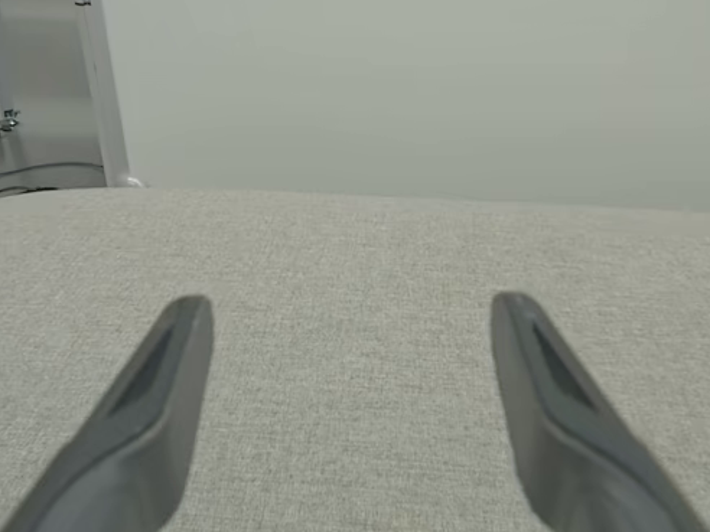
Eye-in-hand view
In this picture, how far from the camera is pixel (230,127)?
27.9 in.

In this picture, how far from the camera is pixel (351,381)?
11.6 in.

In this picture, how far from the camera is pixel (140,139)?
28.9 in.

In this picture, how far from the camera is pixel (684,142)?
25.6 in.

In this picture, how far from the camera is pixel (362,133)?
27.3 in.

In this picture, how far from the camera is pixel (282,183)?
28.9 in.

